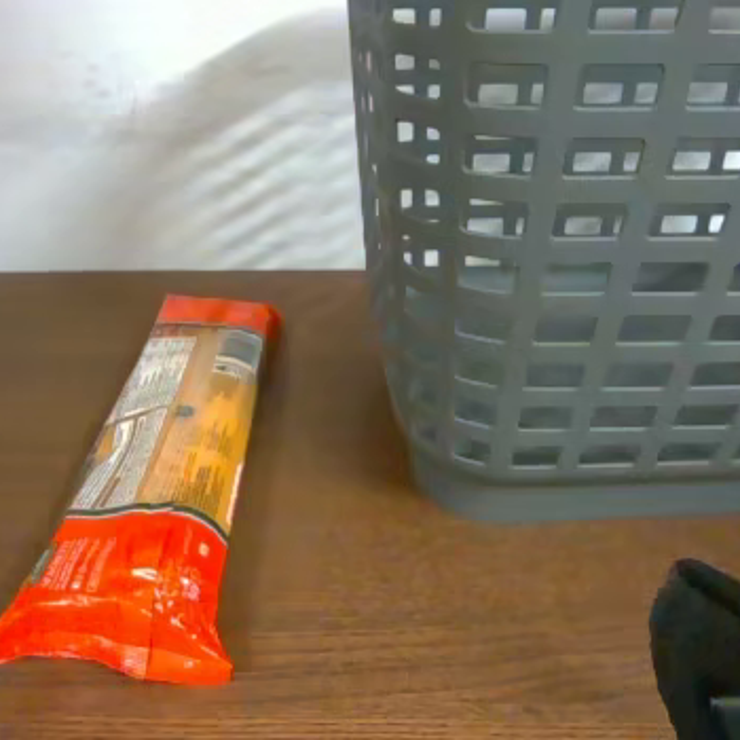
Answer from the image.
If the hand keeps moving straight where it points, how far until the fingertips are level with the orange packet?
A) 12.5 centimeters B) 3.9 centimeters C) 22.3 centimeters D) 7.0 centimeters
A
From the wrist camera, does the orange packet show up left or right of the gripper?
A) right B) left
B
